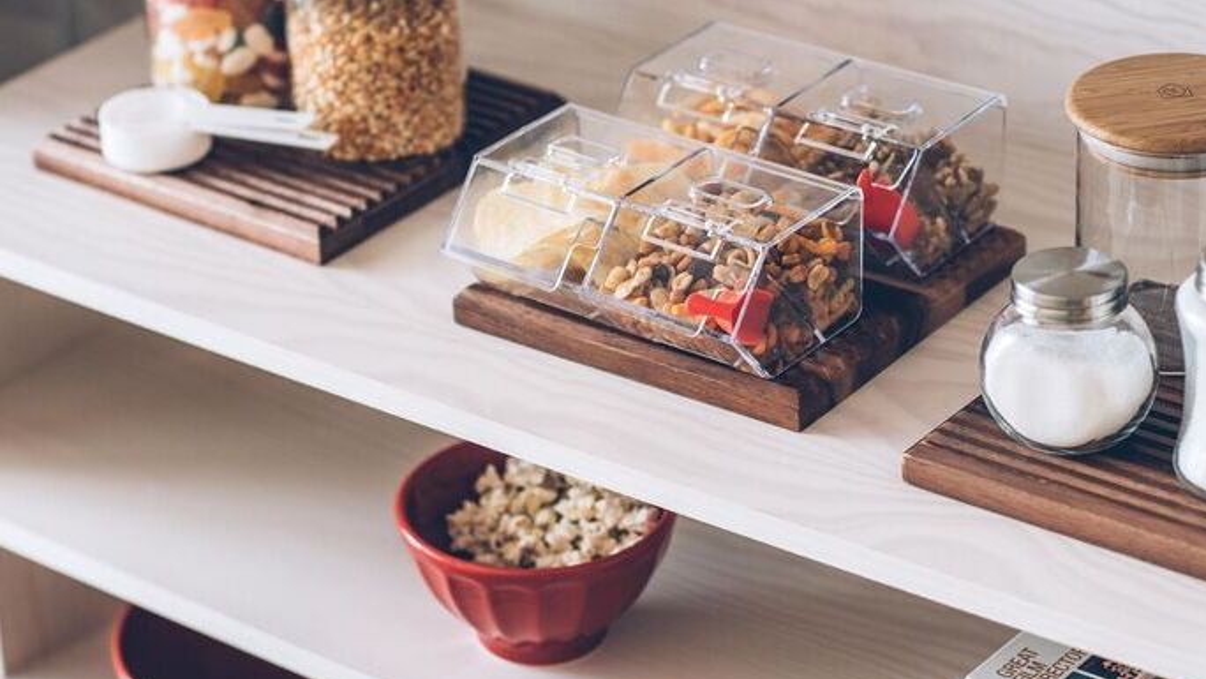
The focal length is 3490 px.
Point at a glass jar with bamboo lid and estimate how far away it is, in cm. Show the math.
Pixel: (1166, 166)
Edges: (1162, 371), (1187, 53)
Span in pixels = sqrt((1187 - 1162)^2 + (371 - 53)^2) = 319 px
Actual span: about 14.8 cm
Distance = focal length * actual span / span in pixels = 3490 * 14.8 / 319 = 161.9 cm
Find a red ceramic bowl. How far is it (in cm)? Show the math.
Pixel: (515, 591)
Edges: (395, 507), (610, 623)
Span in pixels = sqrt((610 - 395)^2 + (623 - 507)^2) = 244 px
Actual span: about 12.3 cm
Distance = focal length * actual span / span in pixels = 3490 * 12.3 / 244 = 175.9 cm
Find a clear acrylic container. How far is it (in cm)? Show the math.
Pixel: (663, 238)
Edges: (462, 189), (861, 288)
Span in pixels = sqrt((861 - 462)^2 + (288 - 189)^2) = 411 px
Actual span: about 19.7 cm
Distance = focal length * actual span / span in pixels = 3490 * 19.7 / 411 = 167.3 cm
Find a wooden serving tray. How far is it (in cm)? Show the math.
Pixel: (737, 387)
Edges: (462, 323), (1018, 260)
Span in pixels = sqrt((1018 - 462)^2 + (323 - 260)^2) = 560 px
Actual span: about 27.0 cm
Distance = focal length * actual span / span in pixels = 3490 * 27.0 / 560 = 168.3 cm
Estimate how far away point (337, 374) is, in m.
1.701
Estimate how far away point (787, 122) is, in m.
1.757
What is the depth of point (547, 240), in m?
1.692
